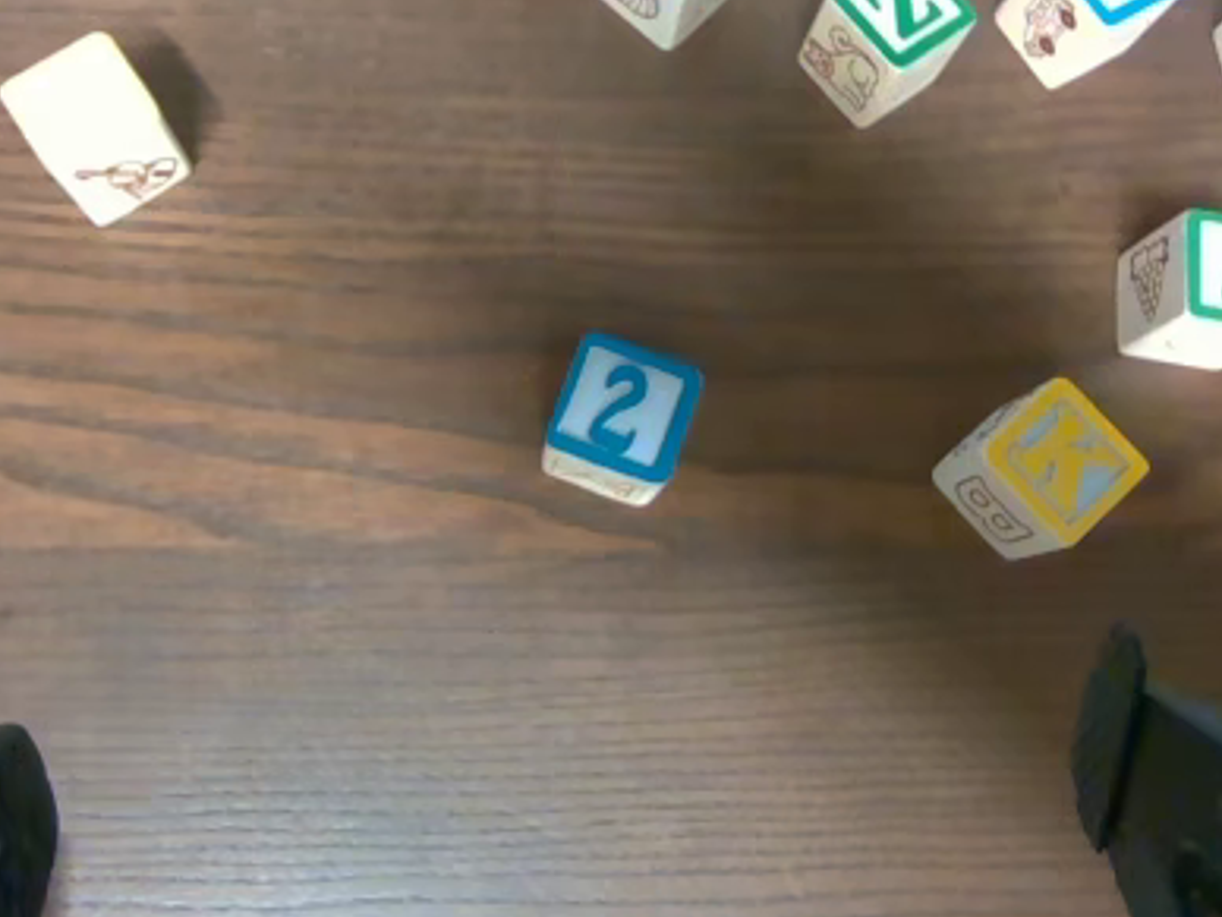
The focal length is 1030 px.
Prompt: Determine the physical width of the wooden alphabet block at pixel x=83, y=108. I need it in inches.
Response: About 1.2 inches.

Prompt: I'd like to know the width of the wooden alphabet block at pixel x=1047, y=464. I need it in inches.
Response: About 1.6 inches.

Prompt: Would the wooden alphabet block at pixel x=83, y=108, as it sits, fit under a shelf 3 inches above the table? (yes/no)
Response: Yes.

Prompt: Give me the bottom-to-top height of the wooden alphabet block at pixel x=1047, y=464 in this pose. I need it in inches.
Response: About 1.2 inches.

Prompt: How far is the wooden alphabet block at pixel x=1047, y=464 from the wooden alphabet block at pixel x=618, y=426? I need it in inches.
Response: About 4.0 inches.

